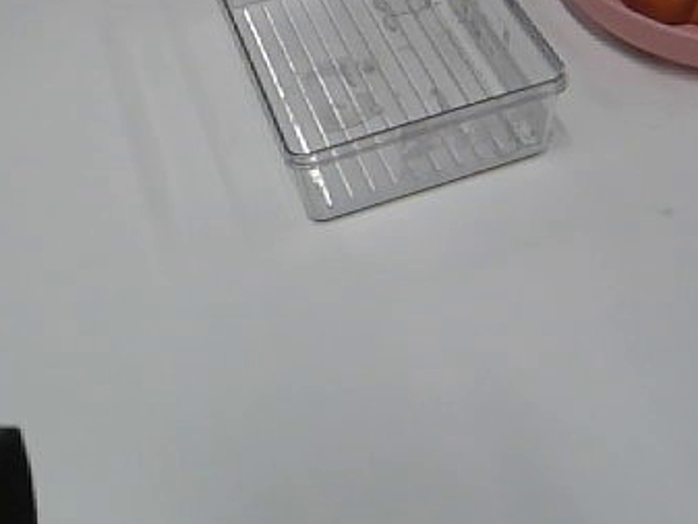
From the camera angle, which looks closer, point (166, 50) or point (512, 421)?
point (512, 421)

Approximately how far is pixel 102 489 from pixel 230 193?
155mm

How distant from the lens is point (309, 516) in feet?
1.258

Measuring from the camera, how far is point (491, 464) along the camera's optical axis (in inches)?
15.34

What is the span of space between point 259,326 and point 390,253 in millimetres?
67

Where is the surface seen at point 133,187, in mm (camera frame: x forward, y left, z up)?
(497, 104, 36)

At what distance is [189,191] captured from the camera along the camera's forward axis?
19.38 inches

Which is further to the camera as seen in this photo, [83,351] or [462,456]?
[83,351]

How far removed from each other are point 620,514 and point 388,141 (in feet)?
0.588

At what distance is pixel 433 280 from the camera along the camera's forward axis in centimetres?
44.7

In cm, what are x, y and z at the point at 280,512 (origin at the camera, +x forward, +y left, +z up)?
(38.6, 2.5, -9.3)

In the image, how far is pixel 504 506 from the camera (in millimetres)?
379

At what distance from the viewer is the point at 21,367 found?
437 mm

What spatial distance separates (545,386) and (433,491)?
6.4 cm

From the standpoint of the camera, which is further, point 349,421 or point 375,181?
point 375,181

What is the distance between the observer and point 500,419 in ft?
1.317

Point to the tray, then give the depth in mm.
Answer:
[380, 42], 550 mm

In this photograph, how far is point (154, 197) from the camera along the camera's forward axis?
492mm
